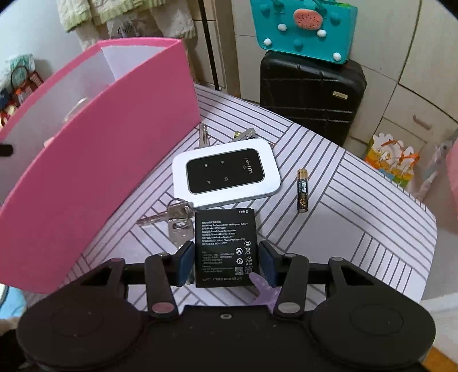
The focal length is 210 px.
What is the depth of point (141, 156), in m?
0.201
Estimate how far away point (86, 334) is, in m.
0.038
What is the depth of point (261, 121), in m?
0.244
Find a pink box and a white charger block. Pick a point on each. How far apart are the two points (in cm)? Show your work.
Pink box: pixel (59, 191), depth ≈ 13.5 cm
White charger block: pixel (255, 187), depth ≈ 18.9 cm
Offset across the image ≈ 16.2 cm
Depth offset = 18.9 − 13.5 = 5.4 cm
Total distance = √(offset across the image² + depth offset²) = √(16.2² + 5.4²) = 17.1 cm
